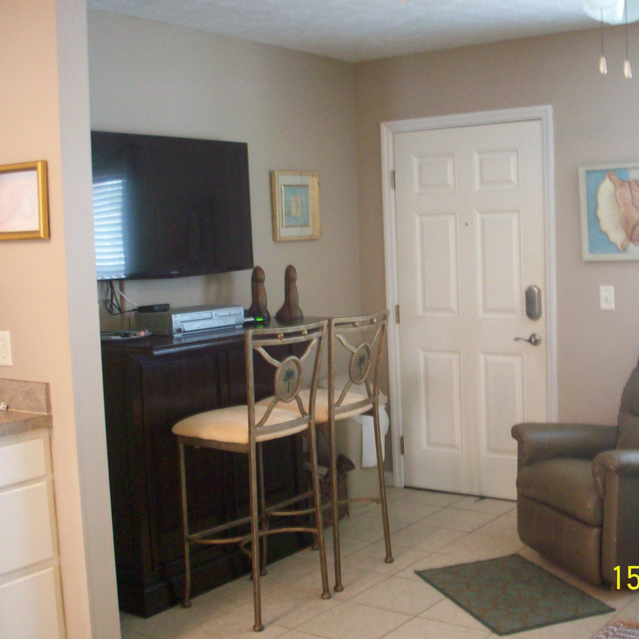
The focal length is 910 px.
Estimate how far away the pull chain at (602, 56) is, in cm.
255.0
